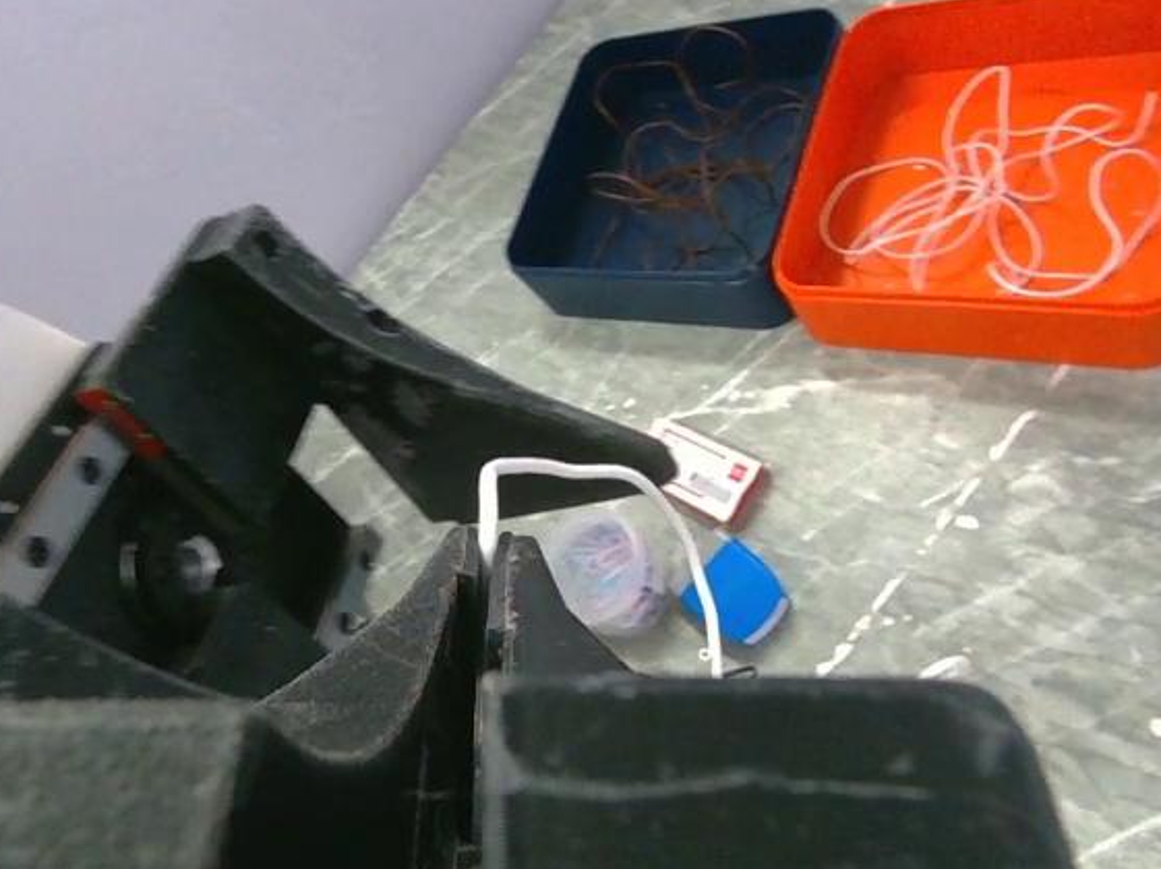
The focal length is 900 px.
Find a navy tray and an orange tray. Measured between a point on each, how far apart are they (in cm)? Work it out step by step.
Navy tray: at (603, 241), depth ≈ 61.5 cm
Orange tray: at (1116, 38), depth ≈ 46.4 cm
Difference in the image plane ≈ 26.7 cm
Depth difference = 61.5 - 46.4 = 15.1 cm
Total distance = √(difference in the image plane² + depth difference²) = √(26.7² + 15.1²) = 30.7 cm
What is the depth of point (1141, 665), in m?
0.368
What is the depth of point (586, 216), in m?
0.633
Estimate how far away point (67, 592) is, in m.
0.169
